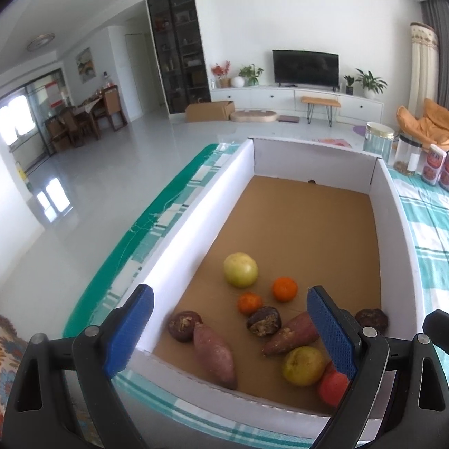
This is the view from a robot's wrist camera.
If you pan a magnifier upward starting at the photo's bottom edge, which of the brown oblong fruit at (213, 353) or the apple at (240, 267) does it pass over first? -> the brown oblong fruit
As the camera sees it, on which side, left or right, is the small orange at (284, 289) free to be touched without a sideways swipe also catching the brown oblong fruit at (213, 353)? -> right
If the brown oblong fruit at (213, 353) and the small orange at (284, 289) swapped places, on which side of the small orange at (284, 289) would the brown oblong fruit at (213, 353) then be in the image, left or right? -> right
